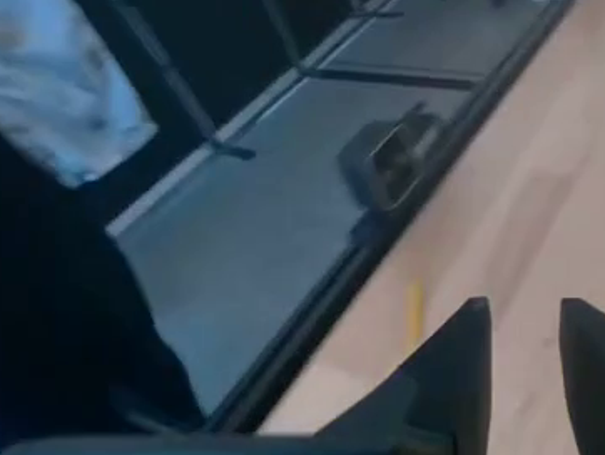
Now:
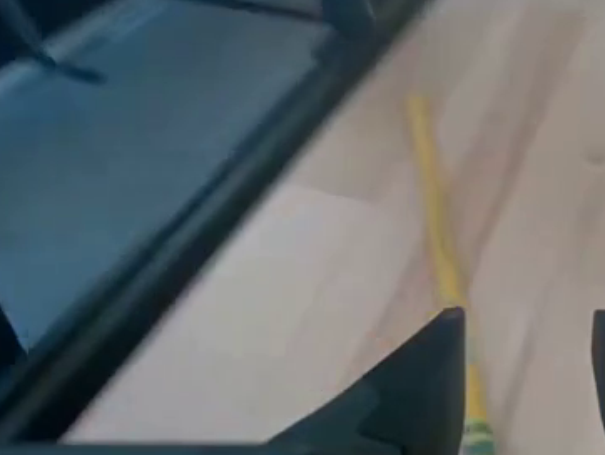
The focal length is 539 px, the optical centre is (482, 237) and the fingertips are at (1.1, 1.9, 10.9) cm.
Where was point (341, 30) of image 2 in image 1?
[371, 216]
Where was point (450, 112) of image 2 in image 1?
[448, 282]
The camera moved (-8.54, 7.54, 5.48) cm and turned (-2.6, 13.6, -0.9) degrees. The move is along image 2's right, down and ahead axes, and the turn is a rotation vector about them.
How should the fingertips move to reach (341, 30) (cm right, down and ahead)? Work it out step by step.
In image 1: (371, 216)
Lens distortion: small
Corrected for the turn = (371, 216) rotated by (2.6, -13.6, 0.9) degrees = (228, 186)
Disparity in y = 186 - 30 = 156 px
Pixels from centre = 186 - 237 = -51 px
Depth = (focal length × move down - pixels from centre × move ahead) / disparity = (539 × 7.54 - (-51) × 5.48) / 156 = (4064.06 - (-279.48)) / 156 = 4343.54 / 156 = 27.8 cm
Right of the camera = (x - centre x) × depth / focal length = (341 - 482) × 27.8 / 539 = -7.3 cm
Down from the camera = (y - centre y) × depth / focal length = (30 - 237) × 27.8 / 539 = -10.7 cm
From the fingertips = (right, down, depth) - fingertips = (-7.3, -10.7, 27.8) - (1.1, 1.9, 10.9) = (-8.4, -12.6, 16.9) cm
Between the fingers? no
